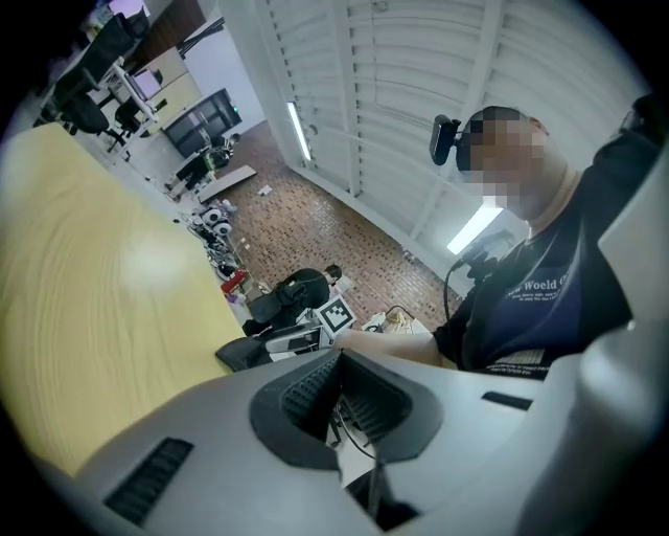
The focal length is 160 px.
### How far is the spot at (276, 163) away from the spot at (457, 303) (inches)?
221.1 in or so.

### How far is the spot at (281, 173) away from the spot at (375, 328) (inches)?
172.9 in or so.

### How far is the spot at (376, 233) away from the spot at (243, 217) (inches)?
124.0 in or so.

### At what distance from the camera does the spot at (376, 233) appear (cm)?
Depth: 279.9 cm.

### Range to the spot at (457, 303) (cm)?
That's 219.0 cm.

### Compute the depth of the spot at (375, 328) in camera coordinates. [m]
That's 1.830 m.

